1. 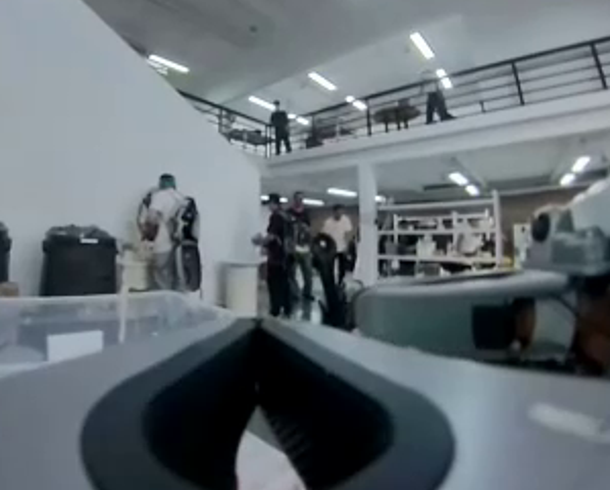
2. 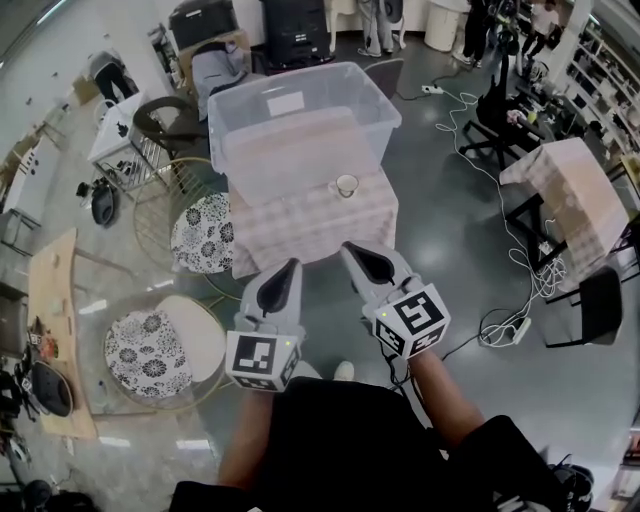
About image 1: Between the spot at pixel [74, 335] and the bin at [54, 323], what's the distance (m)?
0.07
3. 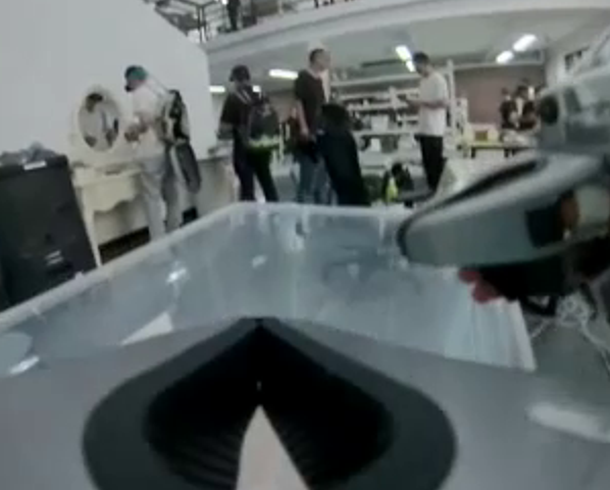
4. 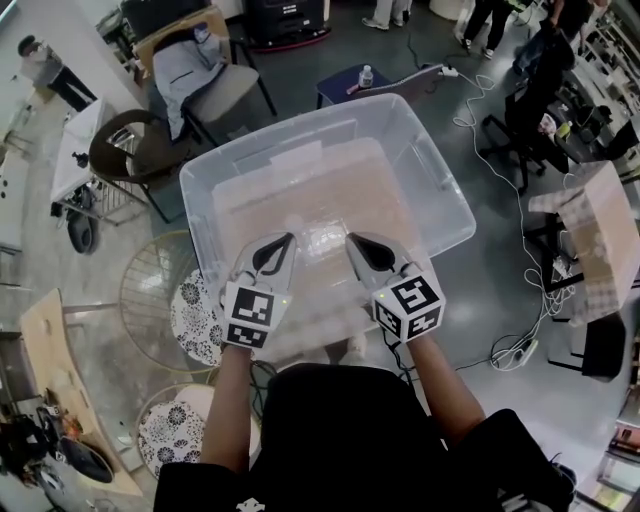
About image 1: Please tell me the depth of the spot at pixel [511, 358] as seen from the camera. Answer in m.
0.14
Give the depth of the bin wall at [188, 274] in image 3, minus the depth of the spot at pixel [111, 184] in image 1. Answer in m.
-2.29
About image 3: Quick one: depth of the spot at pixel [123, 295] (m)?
0.36
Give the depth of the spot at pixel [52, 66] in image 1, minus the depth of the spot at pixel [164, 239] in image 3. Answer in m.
1.58
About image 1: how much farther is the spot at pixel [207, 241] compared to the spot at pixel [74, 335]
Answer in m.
3.21
